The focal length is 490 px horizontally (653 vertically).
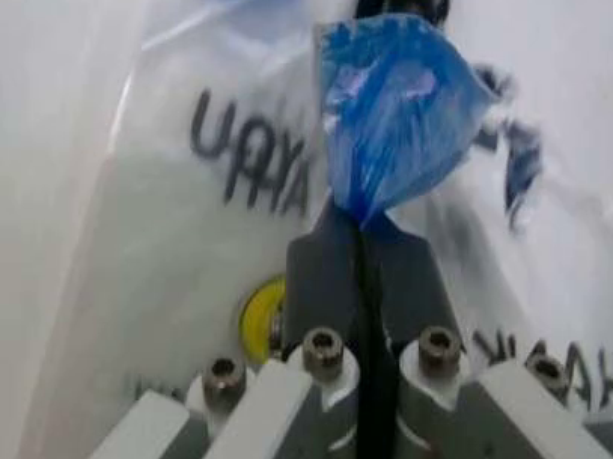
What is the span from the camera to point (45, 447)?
0.296 meters

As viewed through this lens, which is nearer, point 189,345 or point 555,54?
point 189,345

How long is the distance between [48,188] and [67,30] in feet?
0.241

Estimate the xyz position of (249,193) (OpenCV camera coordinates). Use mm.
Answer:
(-36, -17, 310)

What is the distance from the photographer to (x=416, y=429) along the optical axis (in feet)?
0.292

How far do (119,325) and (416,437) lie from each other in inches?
9.74

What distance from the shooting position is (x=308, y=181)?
33.6 centimetres

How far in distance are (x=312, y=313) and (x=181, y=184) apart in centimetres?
20.6

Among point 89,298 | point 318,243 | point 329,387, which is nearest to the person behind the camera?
point 329,387

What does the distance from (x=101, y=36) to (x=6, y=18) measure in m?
0.050

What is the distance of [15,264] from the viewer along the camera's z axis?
0.304m

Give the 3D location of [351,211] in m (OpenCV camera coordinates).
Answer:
(0.012, -0.004, 0.125)

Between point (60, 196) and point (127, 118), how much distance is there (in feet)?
0.230

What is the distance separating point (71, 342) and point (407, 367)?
0.256 meters

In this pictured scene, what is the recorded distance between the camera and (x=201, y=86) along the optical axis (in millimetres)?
284

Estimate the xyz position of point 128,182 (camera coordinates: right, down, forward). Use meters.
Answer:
(-0.102, -0.020, 0.278)

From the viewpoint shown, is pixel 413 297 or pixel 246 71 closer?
pixel 413 297

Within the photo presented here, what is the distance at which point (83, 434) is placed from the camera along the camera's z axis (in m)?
0.303

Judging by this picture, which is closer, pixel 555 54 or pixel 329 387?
pixel 329 387

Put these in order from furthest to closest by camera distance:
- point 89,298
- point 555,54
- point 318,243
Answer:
point 555,54
point 89,298
point 318,243

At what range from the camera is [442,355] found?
8.7 centimetres

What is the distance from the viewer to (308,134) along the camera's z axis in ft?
1.069

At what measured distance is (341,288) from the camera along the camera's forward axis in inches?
4.15
